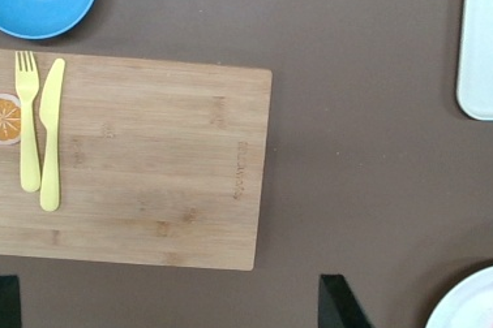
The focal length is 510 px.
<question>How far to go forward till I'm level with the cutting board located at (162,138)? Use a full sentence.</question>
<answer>Ignoring sideways offset, the cutting board located at (162,138) is ahead of the fingertips along the approach axis by 40.5 cm.</answer>
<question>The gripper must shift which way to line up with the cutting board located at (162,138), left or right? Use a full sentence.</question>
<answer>Measured against the claw, the cutting board located at (162,138) lies left.</answer>
